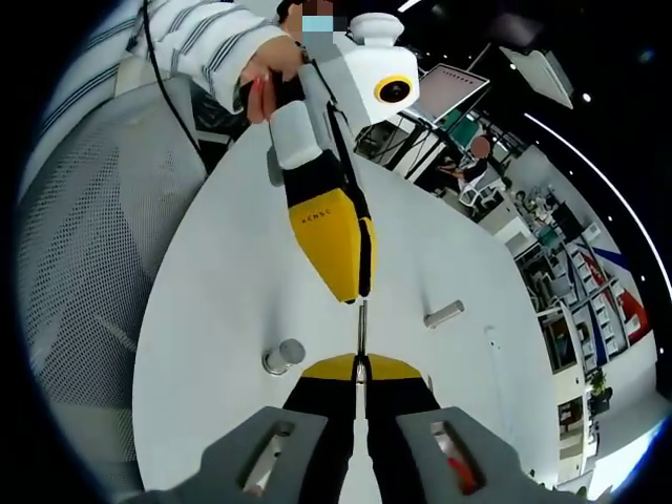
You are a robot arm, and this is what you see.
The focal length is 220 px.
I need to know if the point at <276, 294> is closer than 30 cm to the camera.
yes
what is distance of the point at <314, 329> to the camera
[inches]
~9.1 in
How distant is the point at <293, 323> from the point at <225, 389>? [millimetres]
~101 mm
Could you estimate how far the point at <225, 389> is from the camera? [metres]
~0.149 m
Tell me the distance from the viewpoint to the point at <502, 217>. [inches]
~111.2 in
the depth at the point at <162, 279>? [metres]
~0.167 m
